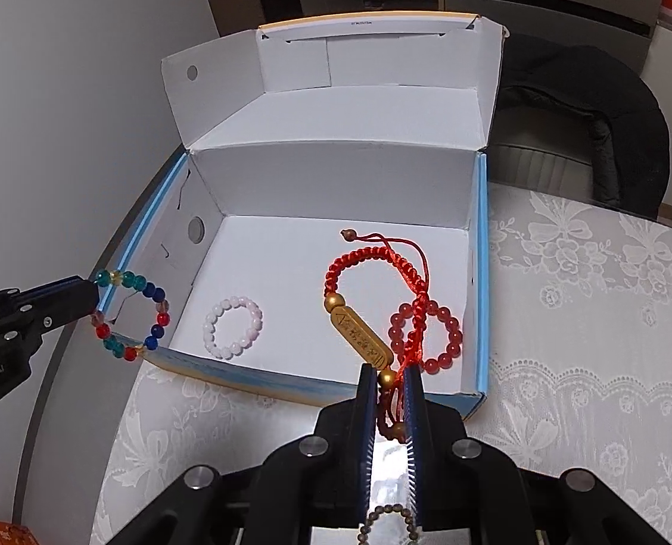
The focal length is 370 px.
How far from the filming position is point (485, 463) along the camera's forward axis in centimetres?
6.3

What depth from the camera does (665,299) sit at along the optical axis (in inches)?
12.01

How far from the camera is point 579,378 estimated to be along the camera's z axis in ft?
0.956

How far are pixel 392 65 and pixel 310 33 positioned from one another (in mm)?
136

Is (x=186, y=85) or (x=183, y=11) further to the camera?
(x=183, y=11)

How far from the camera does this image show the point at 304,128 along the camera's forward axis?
0.382 meters

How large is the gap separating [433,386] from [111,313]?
0.319 m

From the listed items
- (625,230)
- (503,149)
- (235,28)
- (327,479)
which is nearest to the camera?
(327,479)

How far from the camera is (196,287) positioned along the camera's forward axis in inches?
17.19

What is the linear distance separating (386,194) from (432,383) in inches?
8.05

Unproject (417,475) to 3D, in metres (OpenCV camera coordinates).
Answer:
(0.016, 0.042, 0.066)

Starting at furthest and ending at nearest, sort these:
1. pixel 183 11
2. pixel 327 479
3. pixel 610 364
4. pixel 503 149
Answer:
pixel 183 11, pixel 503 149, pixel 610 364, pixel 327 479

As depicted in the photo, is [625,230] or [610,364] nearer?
[610,364]

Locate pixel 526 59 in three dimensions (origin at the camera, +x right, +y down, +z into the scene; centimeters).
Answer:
(25.3, -30.5, 40.0)

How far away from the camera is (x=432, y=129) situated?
0.348 m

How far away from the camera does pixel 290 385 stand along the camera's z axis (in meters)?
0.265

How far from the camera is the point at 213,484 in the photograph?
0.061m

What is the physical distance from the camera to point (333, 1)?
7.977ft

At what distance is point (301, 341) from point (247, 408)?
8.9 cm

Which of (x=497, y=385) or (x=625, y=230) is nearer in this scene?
(x=497, y=385)

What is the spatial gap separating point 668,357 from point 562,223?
0.214m

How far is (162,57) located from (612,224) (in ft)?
7.004

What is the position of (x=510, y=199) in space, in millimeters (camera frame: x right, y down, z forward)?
(219, -95, 423)
